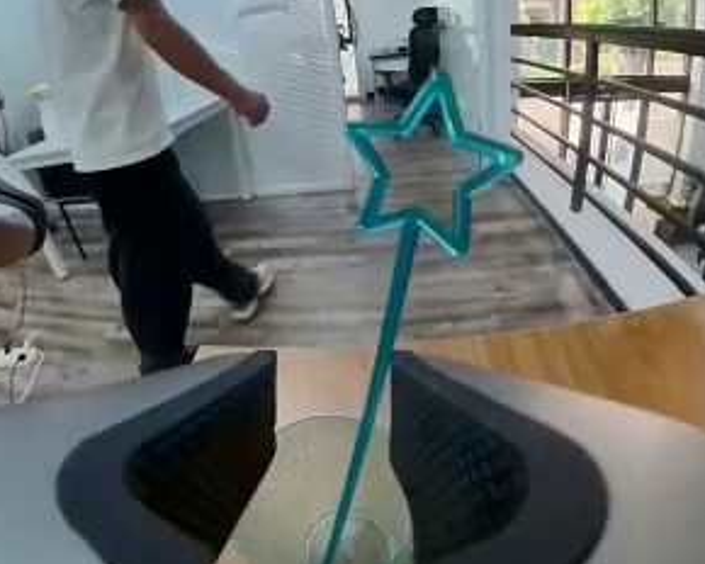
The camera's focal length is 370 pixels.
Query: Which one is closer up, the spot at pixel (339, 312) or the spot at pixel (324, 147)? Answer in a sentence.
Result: The nearer one is the spot at pixel (339, 312).
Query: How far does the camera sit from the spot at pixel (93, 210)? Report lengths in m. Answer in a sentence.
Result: The depth is 2.27 m.
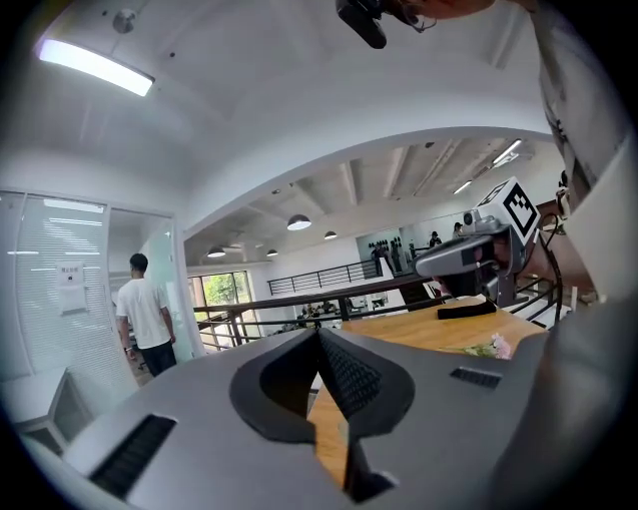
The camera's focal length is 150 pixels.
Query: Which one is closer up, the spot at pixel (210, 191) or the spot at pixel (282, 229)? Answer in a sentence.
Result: The nearer one is the spot at pixel (210, 191).
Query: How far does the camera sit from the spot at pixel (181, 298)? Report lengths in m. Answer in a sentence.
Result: The depth is 1.41 m.
